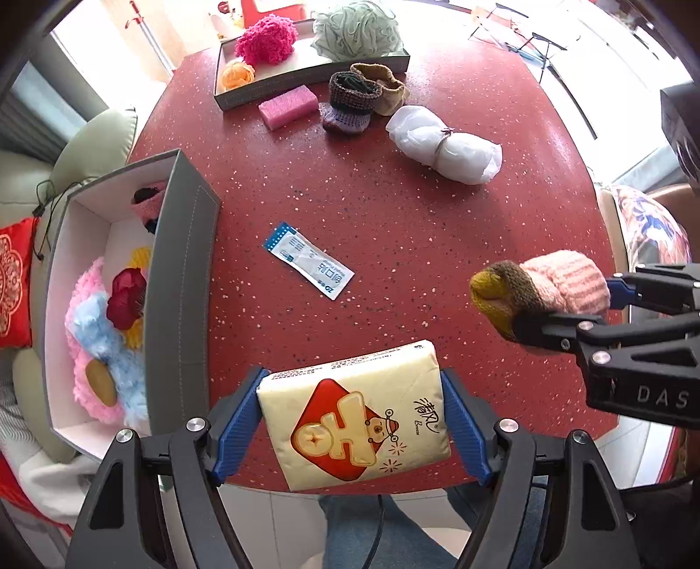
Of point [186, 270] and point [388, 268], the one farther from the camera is point [388, 268].
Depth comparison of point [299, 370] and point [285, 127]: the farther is point [285, 127].
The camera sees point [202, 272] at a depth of 9.2in.
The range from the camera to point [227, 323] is 9.7in.
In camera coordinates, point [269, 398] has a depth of 3.8in.
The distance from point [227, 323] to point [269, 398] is 7.0in.
